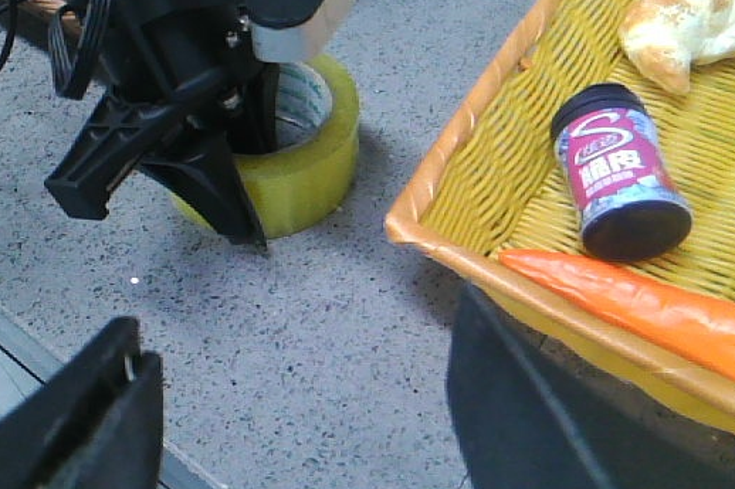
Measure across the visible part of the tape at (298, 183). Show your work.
Physical span ≈ 10.0 cm
Edges: (264, 229), (344, 68)
Apparent span = √((344 - 264)² + (229 - 68)²) = 180 px
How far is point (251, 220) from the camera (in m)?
0.33
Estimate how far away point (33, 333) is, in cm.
33.3
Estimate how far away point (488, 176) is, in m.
0.34
